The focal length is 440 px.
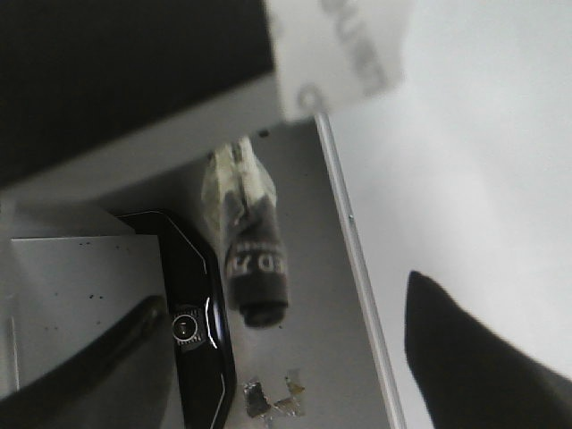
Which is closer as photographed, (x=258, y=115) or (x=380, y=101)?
(x=258, y=115)

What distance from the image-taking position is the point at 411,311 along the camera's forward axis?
4.53 inches

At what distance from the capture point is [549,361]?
0.891ft

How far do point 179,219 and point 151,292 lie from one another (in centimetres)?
26.8

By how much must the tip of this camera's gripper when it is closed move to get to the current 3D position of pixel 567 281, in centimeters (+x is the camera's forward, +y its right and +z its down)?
(14.6, 16.5, 1.3)

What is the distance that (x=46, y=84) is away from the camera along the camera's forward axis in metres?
0.054

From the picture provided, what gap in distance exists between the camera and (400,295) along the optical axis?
365 millimetres

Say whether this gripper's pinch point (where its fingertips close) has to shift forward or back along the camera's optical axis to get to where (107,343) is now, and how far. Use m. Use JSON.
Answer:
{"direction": "back", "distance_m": 0.028}

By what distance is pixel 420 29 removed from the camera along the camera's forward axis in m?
0.338

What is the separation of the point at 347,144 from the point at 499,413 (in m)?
0.350

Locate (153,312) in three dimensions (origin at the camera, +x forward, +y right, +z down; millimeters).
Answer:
(101, -30, 25)

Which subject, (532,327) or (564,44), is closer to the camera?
(564,44)

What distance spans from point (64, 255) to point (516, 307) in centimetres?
55.1

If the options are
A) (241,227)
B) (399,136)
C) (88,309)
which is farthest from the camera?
(88,309)

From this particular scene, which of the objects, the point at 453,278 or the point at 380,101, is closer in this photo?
the point at 453,278

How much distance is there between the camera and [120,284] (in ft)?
2.340

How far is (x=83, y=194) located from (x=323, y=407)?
102.9cm

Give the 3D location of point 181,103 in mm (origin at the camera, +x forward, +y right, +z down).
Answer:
(53, -12, -12)

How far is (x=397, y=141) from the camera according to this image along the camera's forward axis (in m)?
0.360

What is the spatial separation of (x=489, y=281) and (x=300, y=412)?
2.630 feet

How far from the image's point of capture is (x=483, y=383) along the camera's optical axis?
7.6cm

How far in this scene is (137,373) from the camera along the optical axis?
0.298ft

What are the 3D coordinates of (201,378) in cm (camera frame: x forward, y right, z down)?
(88.8, -16.4, 35.0)

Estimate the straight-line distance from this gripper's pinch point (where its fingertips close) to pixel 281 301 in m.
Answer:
0.013

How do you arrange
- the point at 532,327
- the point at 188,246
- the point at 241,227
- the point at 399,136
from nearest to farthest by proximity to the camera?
the point at 241,227 < the point at 532,327 < the point at 399,136 < the point at 188,246

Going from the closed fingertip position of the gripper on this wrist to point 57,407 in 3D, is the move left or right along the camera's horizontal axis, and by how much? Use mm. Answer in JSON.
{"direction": "left", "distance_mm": 37}

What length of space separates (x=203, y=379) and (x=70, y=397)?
89.1cm
